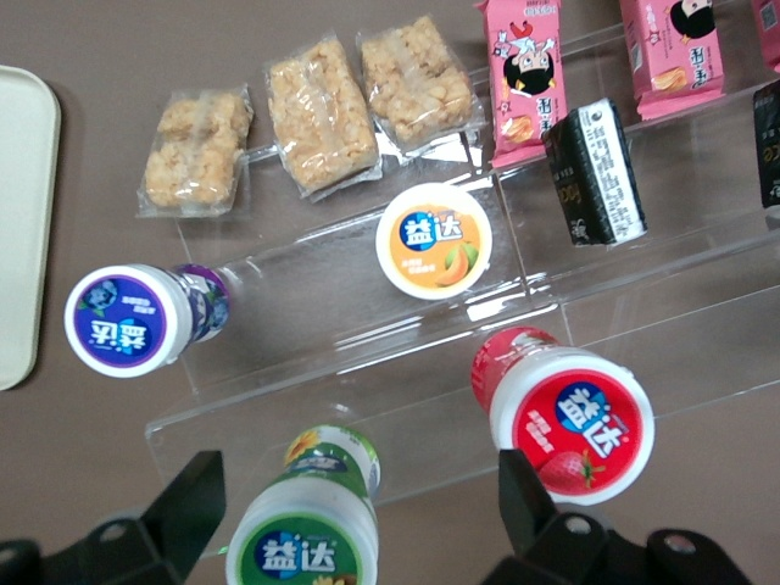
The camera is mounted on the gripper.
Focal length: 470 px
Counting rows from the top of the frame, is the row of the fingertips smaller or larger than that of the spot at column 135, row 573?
Smaller.

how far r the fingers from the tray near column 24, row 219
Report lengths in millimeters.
400 mm.

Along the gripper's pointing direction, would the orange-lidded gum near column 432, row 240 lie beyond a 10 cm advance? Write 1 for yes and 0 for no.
0

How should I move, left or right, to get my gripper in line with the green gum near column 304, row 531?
Left.

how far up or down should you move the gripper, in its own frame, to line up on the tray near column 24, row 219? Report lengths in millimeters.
84 mm up.

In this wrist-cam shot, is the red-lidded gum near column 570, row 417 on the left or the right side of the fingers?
Right.

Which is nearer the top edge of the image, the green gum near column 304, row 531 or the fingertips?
The fingertips.

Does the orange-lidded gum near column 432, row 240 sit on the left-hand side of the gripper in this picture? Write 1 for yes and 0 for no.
0

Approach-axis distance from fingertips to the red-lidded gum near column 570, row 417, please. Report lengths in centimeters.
0.8 cm.

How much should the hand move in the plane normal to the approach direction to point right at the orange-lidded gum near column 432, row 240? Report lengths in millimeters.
26 mm right, 69 mm up.

